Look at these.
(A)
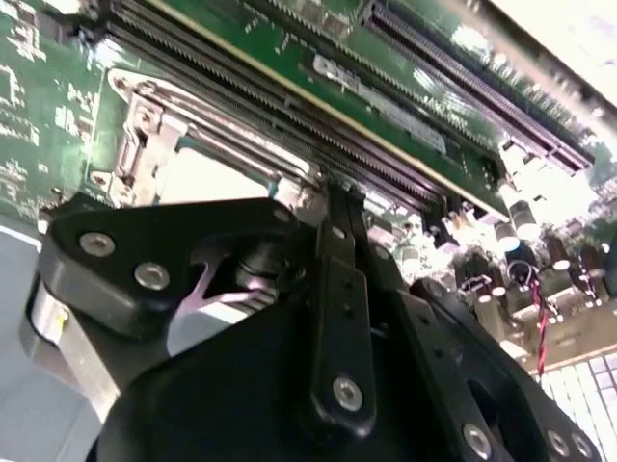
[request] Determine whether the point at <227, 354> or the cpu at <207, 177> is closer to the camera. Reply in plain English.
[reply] The point at <227, 354> is closer to the camera.
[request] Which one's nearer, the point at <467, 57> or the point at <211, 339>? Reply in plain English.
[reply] The point at <211, 339> is closer to the camera.
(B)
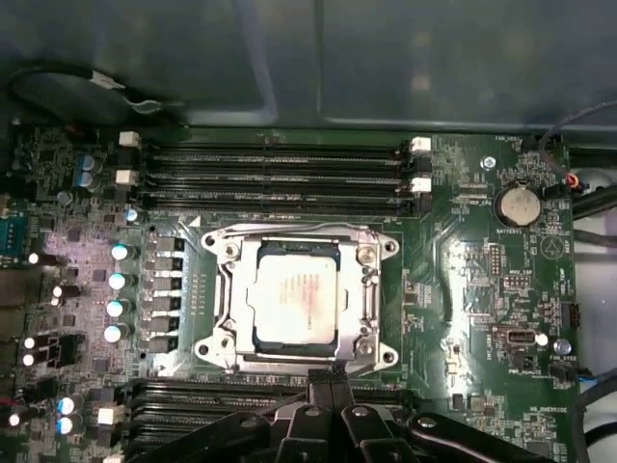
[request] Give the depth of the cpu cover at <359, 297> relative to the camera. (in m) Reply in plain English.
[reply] Roughly 0.190 m from the viewpoint.
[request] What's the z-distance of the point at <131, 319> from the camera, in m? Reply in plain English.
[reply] Its depth is about 0.198 m.
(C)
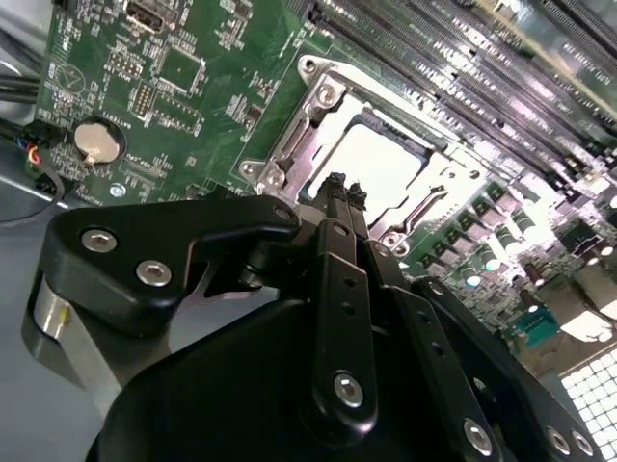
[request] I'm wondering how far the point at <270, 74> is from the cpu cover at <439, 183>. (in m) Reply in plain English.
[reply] About 0.093 m apart.
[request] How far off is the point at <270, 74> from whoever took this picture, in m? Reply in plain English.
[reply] 0.160 m, roughly.
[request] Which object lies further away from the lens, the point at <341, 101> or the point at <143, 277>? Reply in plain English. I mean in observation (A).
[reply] The point at <341, 101> is further.
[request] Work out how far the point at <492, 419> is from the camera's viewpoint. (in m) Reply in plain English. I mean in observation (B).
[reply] 0.189 m or so.
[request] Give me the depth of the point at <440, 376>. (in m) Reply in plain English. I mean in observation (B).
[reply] The camera is 0.191 m from the point at <440, 376>.
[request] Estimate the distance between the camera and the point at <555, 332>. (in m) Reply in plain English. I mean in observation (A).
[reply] 0.174 m.
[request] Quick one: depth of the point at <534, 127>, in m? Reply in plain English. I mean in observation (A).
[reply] Approximately 0.116 m.
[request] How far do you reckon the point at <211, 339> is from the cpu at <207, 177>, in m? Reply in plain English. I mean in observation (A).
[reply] Just about 0.096 m.
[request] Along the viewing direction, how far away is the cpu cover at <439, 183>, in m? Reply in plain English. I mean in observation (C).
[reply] I'd estimate 0.184 m.
